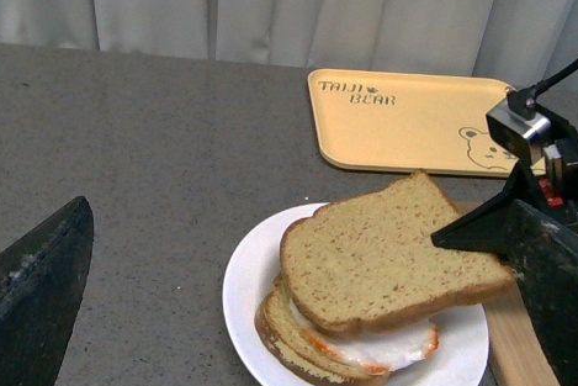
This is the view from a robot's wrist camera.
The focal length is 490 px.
How far to go forward till I'm level with the plate at (250, 297)? Measure in centimetres. -> 18.2 centimetres
Measure the sideways offset of the plate at (250, 297) from the jaws. Measure in centimetres. -> left 0.8 centimetres
Before grasping, in my camera's picture, do I need to go up or down to point straight at the plate at (250, 297)? -> down
